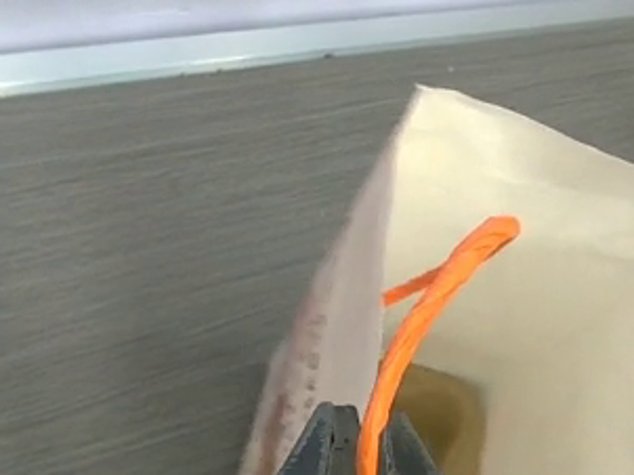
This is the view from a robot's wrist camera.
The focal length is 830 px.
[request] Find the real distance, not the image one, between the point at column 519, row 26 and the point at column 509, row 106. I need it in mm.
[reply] About 78 mm, straight-line.
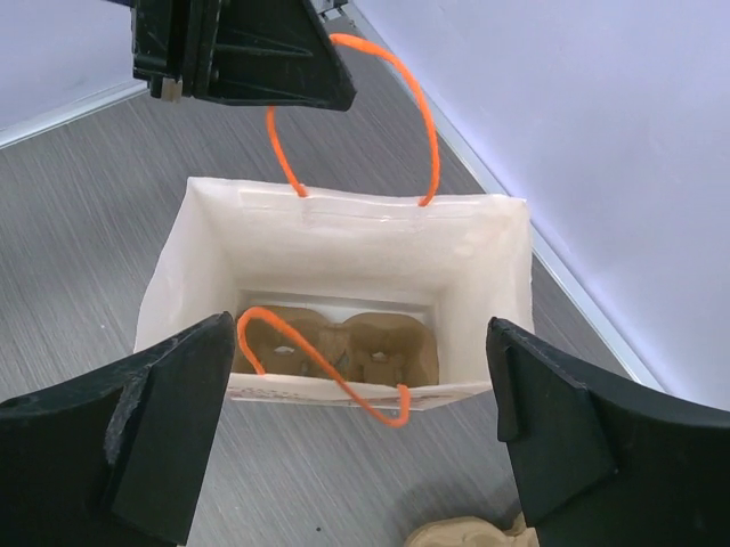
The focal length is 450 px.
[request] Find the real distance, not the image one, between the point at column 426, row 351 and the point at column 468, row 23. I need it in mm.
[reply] About 390 mm, straight-line.
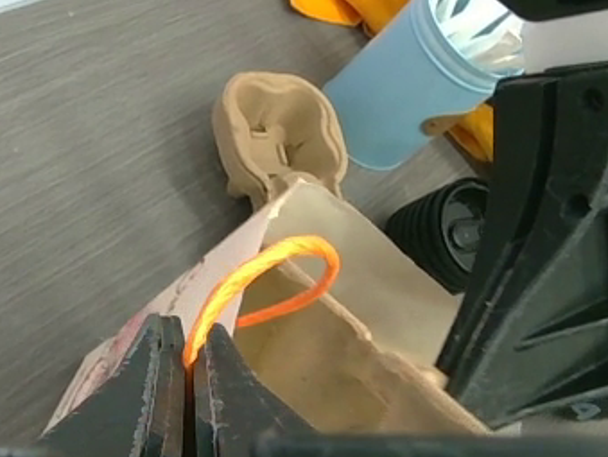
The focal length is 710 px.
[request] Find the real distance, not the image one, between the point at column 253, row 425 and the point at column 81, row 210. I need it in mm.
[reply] About 454 mm, straight-line.
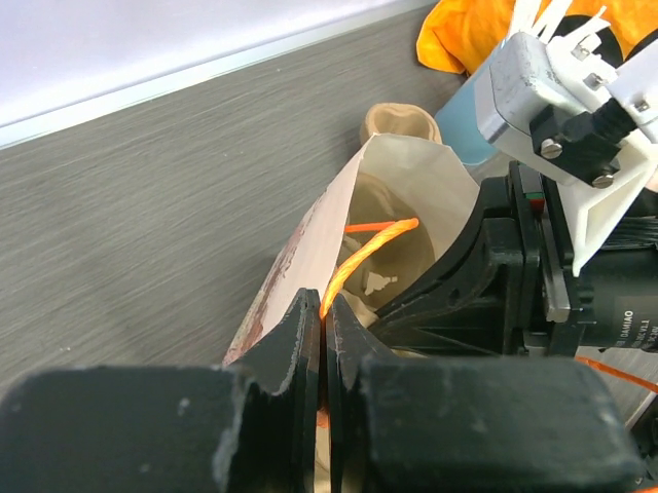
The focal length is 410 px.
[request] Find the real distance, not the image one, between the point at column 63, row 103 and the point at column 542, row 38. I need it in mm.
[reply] About 590 mm, straight-line.
